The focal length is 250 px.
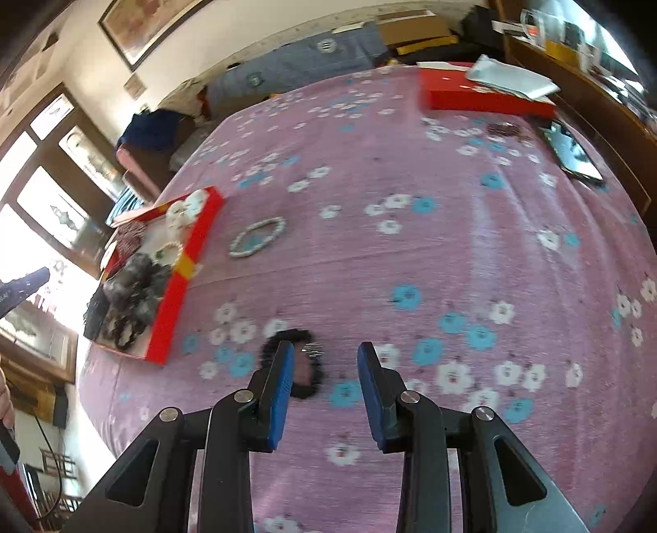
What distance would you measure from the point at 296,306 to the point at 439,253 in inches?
5.12

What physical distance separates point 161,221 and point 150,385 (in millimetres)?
305

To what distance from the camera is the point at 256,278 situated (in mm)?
249

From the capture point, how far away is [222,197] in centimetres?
35.6

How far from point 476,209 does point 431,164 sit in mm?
84

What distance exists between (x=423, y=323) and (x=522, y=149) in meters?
0.276

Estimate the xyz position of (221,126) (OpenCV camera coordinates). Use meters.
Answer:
(-0.310, -0.473, 0.607)

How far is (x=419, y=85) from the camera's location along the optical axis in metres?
0.371

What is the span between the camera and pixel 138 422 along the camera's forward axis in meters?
0.207

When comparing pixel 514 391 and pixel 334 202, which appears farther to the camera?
pixel 334 202

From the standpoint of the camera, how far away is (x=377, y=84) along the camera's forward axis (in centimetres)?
42.1

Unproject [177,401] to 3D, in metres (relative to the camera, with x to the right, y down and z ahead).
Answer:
(-0.153, 0.122, 0.208)

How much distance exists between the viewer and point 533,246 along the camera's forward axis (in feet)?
0.539

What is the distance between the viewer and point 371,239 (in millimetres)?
225

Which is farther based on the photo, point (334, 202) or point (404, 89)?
point (404, 89)

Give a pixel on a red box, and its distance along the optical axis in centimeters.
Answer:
(485,100), 25.5 centimeters

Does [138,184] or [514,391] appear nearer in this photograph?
[514,391]

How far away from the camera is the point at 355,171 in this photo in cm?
28.2

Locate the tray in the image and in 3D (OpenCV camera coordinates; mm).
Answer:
(175,304), at (-177, 24, 261)

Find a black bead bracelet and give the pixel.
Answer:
[305,370]

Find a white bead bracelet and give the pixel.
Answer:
(256, 237)

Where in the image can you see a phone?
(574, 154)
